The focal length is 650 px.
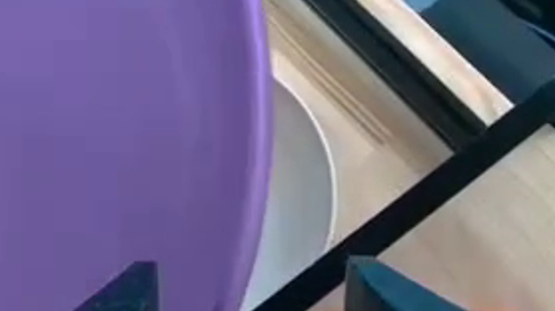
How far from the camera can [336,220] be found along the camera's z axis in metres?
0.404

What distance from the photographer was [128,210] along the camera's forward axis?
0.161 m

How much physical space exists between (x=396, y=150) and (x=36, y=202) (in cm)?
26.9

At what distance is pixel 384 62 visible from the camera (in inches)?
16.41

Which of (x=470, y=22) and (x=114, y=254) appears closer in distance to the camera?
(x=114, y=254)

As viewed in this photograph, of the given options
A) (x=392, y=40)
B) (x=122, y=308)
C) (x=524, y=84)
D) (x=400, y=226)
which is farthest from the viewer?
(x=524, y=84)

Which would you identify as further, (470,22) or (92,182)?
(470,22)

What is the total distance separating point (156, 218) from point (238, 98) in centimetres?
4.2

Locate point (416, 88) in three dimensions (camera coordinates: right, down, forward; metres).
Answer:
(0.083, -0.040, 0.409)

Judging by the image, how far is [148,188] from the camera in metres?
0.157

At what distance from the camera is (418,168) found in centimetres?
40.6

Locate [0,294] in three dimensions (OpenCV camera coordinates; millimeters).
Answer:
(-84, 42, 187)

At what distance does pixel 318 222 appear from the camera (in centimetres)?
38.6

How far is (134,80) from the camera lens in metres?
0.162

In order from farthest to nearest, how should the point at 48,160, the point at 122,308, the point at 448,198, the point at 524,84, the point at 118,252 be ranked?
the point at 524,84, the point at 448,198, the point at 48,160, the point at 118,252, the point at 122,308

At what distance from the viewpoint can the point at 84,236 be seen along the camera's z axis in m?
0.171

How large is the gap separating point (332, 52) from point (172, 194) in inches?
11.84

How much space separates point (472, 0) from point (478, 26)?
0.034 meters

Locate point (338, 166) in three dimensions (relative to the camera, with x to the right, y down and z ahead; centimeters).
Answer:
(3.7, 0.7, 41.3)

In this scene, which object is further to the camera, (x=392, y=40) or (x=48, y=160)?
(x=392, y=40)

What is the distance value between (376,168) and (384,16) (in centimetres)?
9.7

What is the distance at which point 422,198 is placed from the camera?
238 mm

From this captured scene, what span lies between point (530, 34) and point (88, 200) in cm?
71.3
